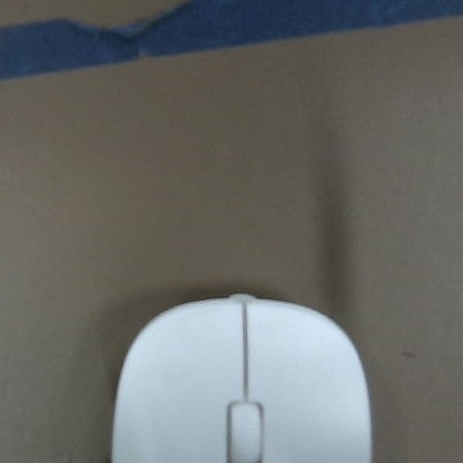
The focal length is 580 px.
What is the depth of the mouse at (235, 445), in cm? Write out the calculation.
Real size ≈ 5.7 cm
Opposite edges: (113, 445), (370, 445)
Size in the image = 370 - 113 = 257 px
Depth = focal length × real size / size in the image = 580 × 5.7 / 257 = 12.9 cm
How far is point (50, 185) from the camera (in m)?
0.13
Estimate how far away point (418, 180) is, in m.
0.13
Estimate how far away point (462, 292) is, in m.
0.14
